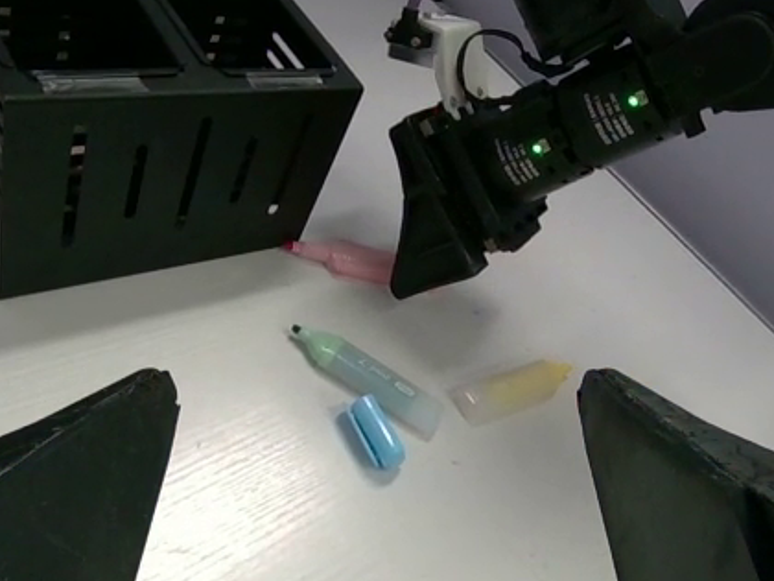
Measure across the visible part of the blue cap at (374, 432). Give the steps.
Physical span ~ 4.3 cm
Edge pixels: (355, 400), (395, 467)
Apparent span = sqrt((395 - 355)**2 + (467 - 400)**2) = 78 px
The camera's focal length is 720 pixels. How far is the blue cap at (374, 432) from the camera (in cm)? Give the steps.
Depth = focal length * physical span / apparent span = 720 * 4.3 / 78 = 39.7 cm
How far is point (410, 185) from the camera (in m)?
0.433
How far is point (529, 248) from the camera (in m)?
0.601
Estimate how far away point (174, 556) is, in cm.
32.4
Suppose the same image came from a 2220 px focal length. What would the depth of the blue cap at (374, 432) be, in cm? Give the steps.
Depth = focal length * physical span / apparent span = 2220 * 4.3 / 78 = 122.4 cm
